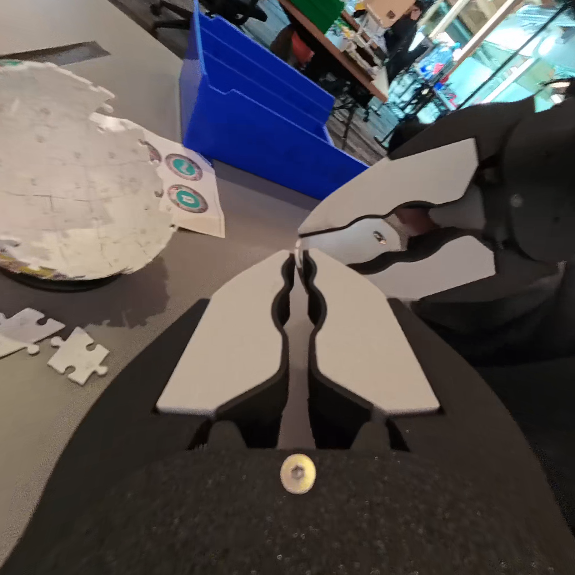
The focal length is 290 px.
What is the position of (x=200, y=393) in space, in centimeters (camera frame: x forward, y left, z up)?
(6.9, 1.9, -2.4)

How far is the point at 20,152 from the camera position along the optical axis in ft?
0.645

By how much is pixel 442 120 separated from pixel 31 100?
0.780 ft

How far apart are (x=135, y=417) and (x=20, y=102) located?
218 mm

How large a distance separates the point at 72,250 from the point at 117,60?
332 millimetres

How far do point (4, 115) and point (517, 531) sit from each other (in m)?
0.277

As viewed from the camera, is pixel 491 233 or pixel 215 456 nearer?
pixel 215 456

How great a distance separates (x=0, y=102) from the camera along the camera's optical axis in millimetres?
165

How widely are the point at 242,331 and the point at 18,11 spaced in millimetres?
516

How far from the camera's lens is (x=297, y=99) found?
534 mm

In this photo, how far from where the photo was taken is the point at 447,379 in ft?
0.224

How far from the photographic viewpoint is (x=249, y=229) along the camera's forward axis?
1.221 feet

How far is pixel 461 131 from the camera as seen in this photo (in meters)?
0.126

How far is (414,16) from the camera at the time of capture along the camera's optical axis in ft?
6.836

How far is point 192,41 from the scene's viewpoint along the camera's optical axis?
36.7 cm

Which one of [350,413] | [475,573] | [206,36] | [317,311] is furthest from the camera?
[206,36]

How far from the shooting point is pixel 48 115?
0.638ft

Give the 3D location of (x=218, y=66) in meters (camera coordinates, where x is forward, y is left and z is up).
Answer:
(0.463, 0.111, 0.364)

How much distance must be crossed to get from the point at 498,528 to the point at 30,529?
7.3cm

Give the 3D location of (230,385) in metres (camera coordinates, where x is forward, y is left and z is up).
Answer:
(0.070, 0.013, -0.023)

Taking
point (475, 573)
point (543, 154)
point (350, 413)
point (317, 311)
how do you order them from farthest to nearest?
point (543, 154) > point (317, 311) > point (350, 413) > point (475, 573)

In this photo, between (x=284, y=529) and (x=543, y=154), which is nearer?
(x=284, y=529)

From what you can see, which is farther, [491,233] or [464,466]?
[491,233]
